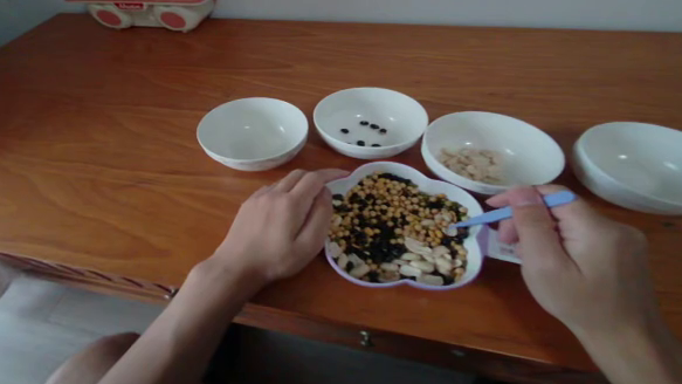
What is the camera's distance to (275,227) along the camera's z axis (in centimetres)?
29.9

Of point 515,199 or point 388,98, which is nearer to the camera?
point 515,199

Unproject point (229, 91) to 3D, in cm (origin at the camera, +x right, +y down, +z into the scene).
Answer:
(-16.0, -18.7, 47.9)

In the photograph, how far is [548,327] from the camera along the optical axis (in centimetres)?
33.3

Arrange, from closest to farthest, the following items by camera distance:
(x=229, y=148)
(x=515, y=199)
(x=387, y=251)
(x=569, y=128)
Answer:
(x=515, y=199) → (x=387, y=251) → (x=229, y=148) → (x=569, y=128)

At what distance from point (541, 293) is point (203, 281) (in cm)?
22.7

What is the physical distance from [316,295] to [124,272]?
181 mm

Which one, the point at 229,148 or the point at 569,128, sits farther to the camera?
the point at 569,128

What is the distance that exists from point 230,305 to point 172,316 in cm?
4.2

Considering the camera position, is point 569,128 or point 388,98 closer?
point 388,98

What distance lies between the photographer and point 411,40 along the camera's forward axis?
57.2cm

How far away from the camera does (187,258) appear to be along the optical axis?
13.61 inches

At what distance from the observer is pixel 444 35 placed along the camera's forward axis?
0.583 meters

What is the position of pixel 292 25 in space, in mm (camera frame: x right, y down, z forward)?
(-86, -406, 601)

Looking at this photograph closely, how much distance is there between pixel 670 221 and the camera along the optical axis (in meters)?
0.397

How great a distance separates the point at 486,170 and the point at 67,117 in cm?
53.4

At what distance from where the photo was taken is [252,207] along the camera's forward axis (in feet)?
1.063

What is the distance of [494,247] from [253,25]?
0.599m

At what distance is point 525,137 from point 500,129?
2.4 centimetres

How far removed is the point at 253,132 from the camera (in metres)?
0.395

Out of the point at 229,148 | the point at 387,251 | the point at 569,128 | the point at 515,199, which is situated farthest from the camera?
the point at 569,128

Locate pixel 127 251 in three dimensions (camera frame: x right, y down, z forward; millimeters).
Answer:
(-206, 76, 345)

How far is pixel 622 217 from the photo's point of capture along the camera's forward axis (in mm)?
397
